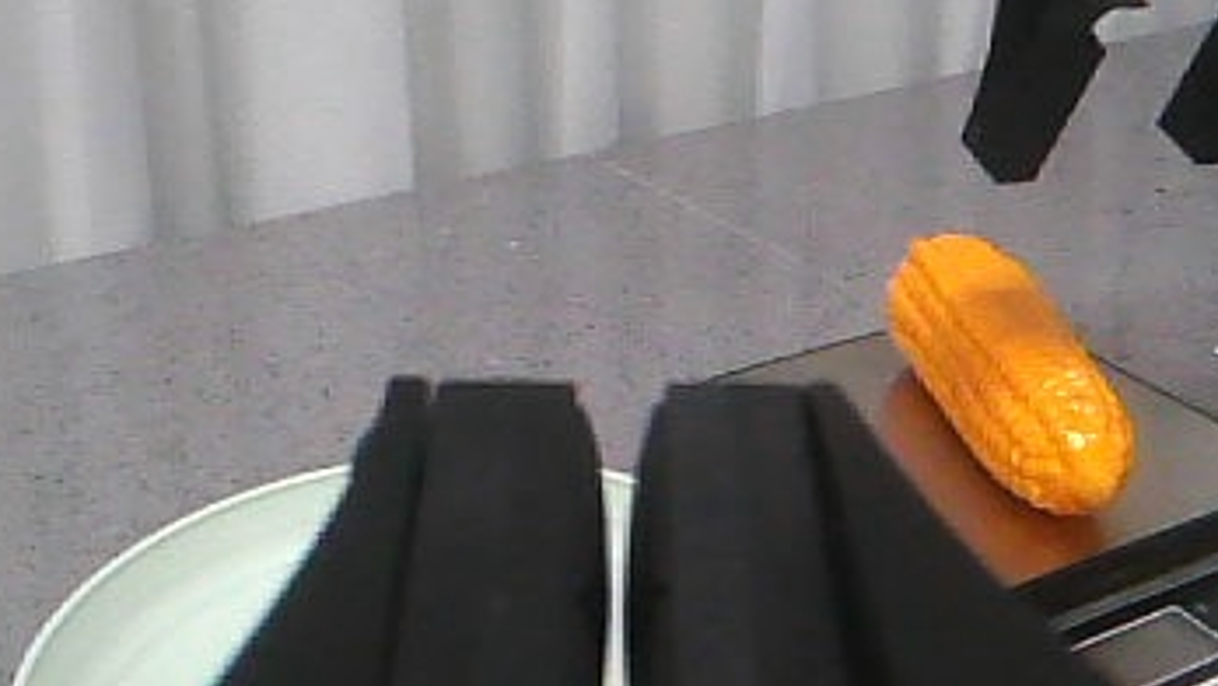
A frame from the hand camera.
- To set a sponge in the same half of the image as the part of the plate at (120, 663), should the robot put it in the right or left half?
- Left.
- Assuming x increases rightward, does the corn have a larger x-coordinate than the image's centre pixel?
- Yes.
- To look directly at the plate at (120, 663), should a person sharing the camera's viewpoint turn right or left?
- Left.
